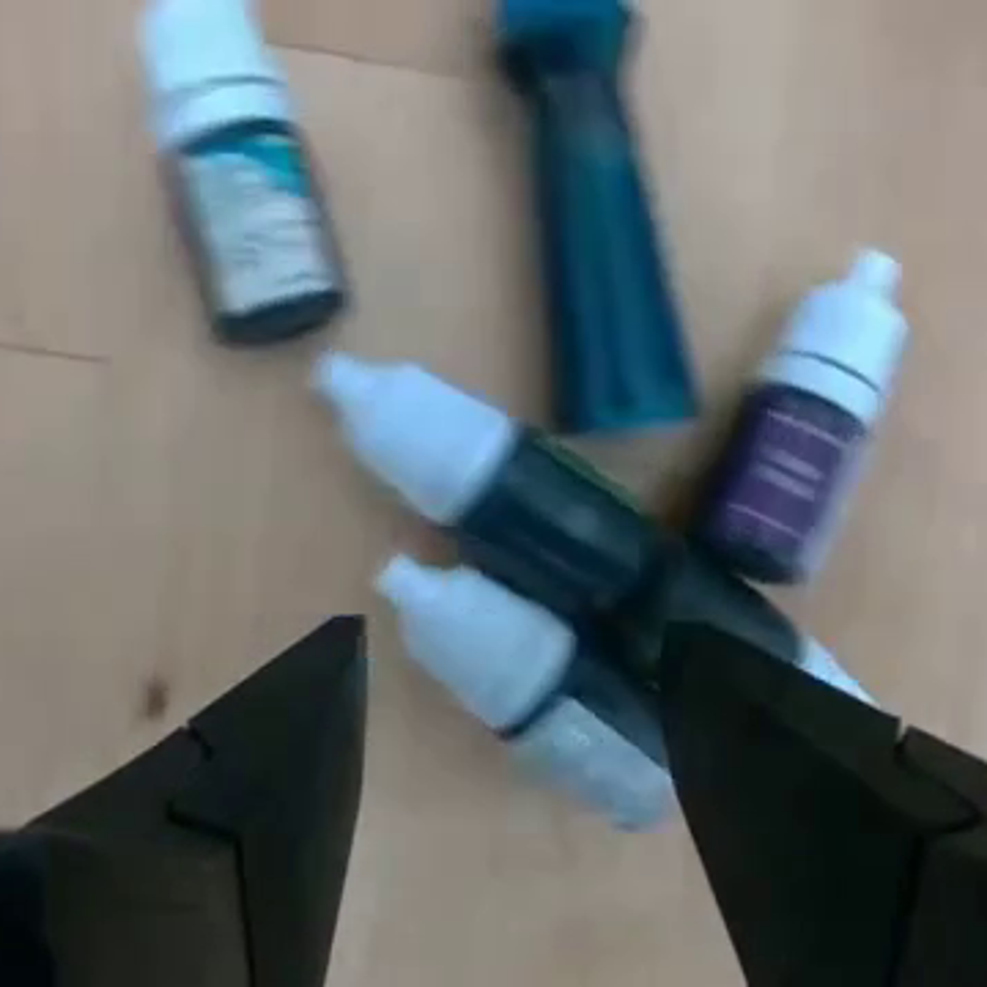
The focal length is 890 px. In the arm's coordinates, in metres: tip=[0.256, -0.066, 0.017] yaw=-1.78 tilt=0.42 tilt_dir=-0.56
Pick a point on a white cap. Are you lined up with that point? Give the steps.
White cap: at (429, 437)
Where the gripper would land: (510, 651)
Error right in the image ≈ -0.011 m
Error up in the image ≈ 0.026 m
Image right, in the arm's axes = (cos(yaw), sin(yaw)) = (cos(-1.78), sin(-1.78)) = (-0.208, -0.978)
Image up, in the arm's axes = (-sin(yaw), cos(yaw)) = (0.978, -0.208)
Move = error right · image right + error up · image up = -0.011 · (-0.208, -0.978) + 0.026 · (0.978, -0.208) = (0.028, 0.005) m
Target = tip + move = (0.256, -0.066) + (0.028, 0.005) = (0.284, -0.061) m
Distance to move = √(0.028² + 0.005²) = 0.028 m
Lined up (within 0.02 m)? 0.028 ≥ 0.02, so no
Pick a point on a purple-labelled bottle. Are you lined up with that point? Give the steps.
Purple-labelled bottle: at (769, 511)
Where the gripper would land: (510, 651)
Error right in the image ≈ 0.033 m
Error up in the image ≈ 0.017 m
Image right, in the arm's axes = (cos(yaw), sin(yaw)) = (cos(-1.78), sin(-1.78)) = (-0.208, -0.978)
Image up, in the arm's axes = (-sin(yaw), cos(yaw)) = (0.978, -0.208)
Move = error right · image right + error up · image up = 0.033 · (-0.208, -0.978) + 0.017 · (0.978, -0.208) = (0.010, -0.036) m
Target = tip + move = (0.256, -0.066) + (0.010, -0.036) = (0.266, -0.102) m
Distance to move = √(0.010² + (-0.036)²) = 0.037 m
Lined up (within 0.02 m)? 0.037 ≥ 0.02, so no
